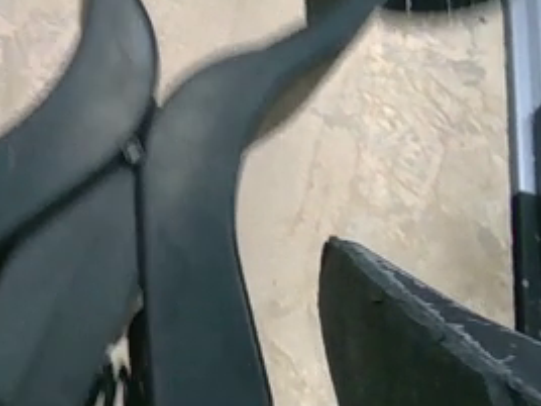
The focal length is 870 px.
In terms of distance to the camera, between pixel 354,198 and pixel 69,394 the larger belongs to pixel 354,198.
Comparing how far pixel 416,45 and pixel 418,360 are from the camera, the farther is pixel 416,45.
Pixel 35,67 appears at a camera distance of 49 centimeters.
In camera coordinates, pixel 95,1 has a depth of 11 centimeters.
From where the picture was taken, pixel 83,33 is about 11 centimeters away.
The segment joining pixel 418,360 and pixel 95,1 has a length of 6 centimeters.
